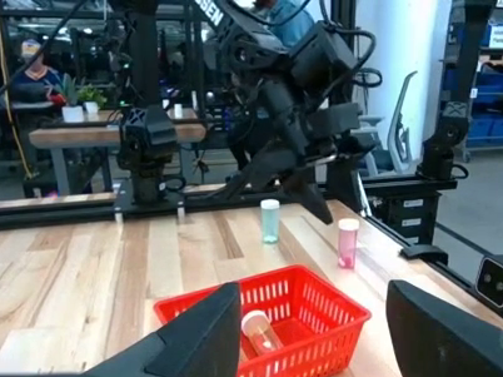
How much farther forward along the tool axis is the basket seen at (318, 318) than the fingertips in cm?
24.1 cm
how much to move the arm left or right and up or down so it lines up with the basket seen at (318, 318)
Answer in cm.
right by 2.5 cm, down by 15.7 cm
